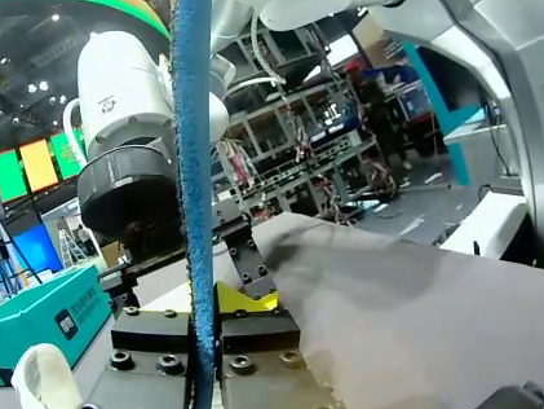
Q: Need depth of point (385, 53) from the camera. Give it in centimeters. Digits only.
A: 436.2
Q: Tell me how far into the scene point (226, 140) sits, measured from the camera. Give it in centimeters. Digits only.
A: 230.4
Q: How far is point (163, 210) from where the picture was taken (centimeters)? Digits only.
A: 17.5
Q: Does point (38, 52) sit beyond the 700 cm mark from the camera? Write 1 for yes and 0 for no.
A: 0
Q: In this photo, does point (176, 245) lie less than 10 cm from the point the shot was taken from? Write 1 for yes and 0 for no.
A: 0
